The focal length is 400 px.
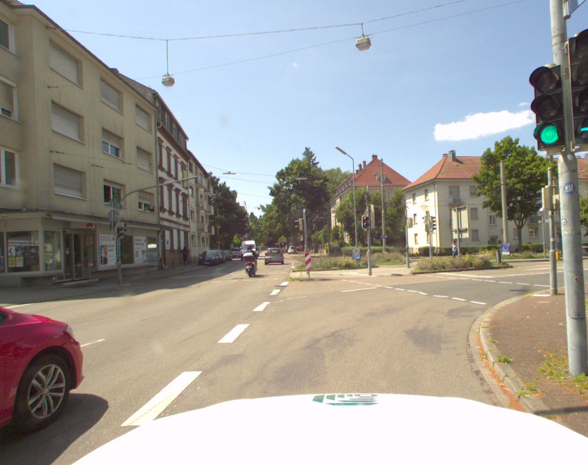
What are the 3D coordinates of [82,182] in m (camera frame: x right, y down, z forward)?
(-11.11, -2.60, 22.96)

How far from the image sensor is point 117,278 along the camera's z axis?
24296mm

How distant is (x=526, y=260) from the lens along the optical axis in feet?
86.1

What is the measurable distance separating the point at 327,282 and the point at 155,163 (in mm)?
21113

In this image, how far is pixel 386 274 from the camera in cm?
1883

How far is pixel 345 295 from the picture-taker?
11.6 m

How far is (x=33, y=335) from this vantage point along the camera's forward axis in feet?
12.0

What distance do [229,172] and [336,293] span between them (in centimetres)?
3142

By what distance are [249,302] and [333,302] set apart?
2335mm

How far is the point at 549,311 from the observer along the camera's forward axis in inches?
272

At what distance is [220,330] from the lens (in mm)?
7512

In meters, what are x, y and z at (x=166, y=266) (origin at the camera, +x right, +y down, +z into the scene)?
(-10.10, 2.79, 33.91)

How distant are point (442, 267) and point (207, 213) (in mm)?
41307

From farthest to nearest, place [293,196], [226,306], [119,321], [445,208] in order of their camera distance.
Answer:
[293,196] → [445,208] → [226,306] → [119,321]

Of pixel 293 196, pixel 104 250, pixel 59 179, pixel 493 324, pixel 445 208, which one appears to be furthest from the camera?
pixel 293 196

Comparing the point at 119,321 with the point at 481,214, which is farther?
the point at 481,214

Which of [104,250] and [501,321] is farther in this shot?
[104,250]

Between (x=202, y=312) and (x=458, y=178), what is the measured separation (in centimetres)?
4755

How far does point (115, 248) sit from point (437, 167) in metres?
43.9

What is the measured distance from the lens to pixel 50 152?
20295 millimetres

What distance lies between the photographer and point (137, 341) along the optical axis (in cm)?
693

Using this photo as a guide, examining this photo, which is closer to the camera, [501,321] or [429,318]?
[501,321]

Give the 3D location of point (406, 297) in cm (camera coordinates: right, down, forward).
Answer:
(316, 179, 1078)
